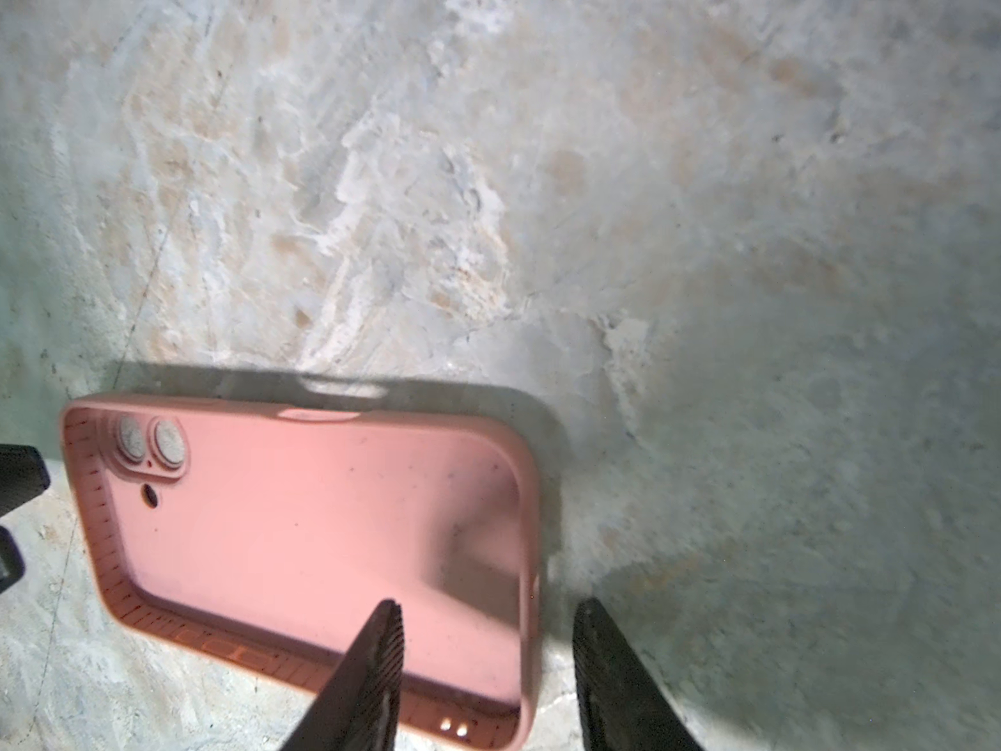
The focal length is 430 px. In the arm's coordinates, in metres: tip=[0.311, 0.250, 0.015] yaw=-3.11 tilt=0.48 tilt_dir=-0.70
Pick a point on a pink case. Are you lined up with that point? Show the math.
Pink case: at (312, 513)
Spot straight below the gripper: (491, 604)
Error right in the image ≈ -0.050 m
Error up in the image ≈ 0.014 m
Image right, in the arm's axes = (cos(yaw), sin(yaw)) = (cos(-3.11), sin(-3.11)) = (-1.000, -0.032)
Image up, in the arm's axes = (-sin(yaw), cos(yaw)) = (0.032, -1.000)
Move = error right × image right + error up × image up = -0.050 × (-1.000, -0.032) + 0.014 × (0.032, -1.000) = (0.050, -0.012) m
Goal = tip + move = (0.311, 0.250) + (0.050, -0.012) = (0.361, 0.238) m
Distance to move = √(0.050² + (-0.012)²) = 0.051 m
Lined up (within 0.02 m)? 0.051 ≥ 0.02, so no
